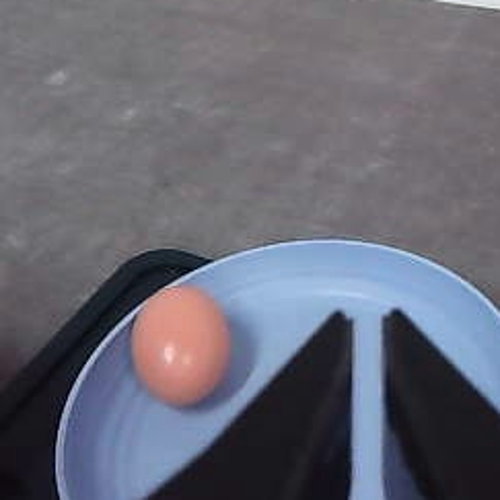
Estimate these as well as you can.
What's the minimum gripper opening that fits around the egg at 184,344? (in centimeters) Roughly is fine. roughly 4 centimeters
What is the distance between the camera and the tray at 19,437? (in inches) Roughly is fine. roughly 16 inches
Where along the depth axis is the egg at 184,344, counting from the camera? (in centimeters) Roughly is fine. roughly 41 centimeters
